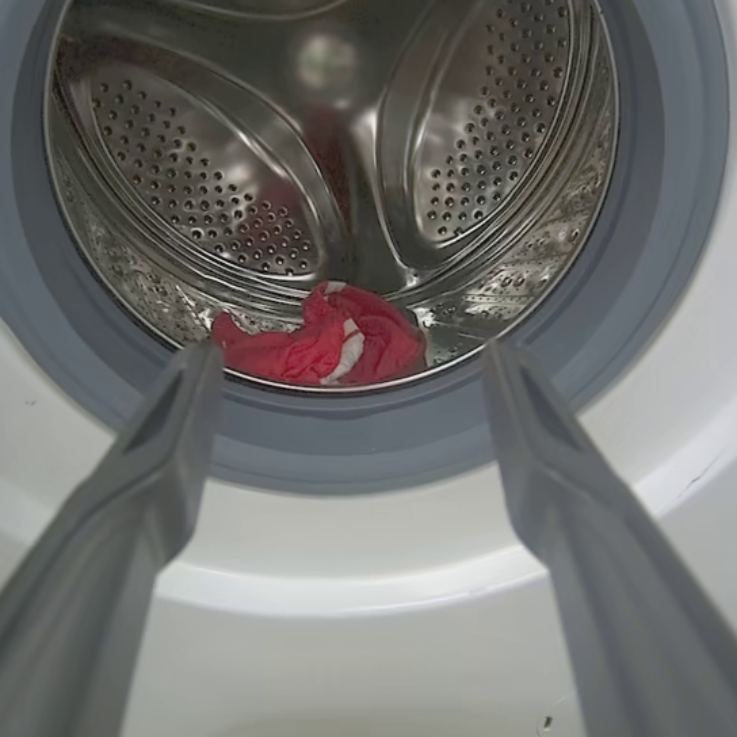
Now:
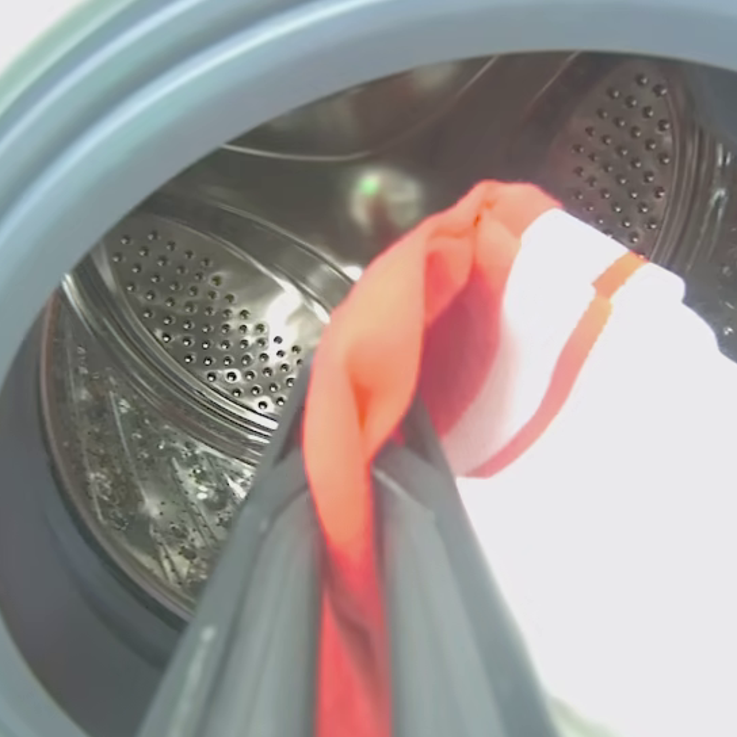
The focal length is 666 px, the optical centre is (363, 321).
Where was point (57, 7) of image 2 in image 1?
out of view
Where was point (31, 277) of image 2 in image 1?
out of view
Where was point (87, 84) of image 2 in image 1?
out of view
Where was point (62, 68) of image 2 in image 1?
out of view
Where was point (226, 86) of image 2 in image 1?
out of view
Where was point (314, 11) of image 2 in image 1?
out of view
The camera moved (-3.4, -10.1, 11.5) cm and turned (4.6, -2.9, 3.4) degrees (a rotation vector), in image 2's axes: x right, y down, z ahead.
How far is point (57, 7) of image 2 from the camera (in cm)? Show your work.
In image 1: out of view, so can't triangulate
Depth ~ 12.9 cm
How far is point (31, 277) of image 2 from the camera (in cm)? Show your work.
In image 1: out of view, so can't triangulate
Depth ~ 15.3 cm
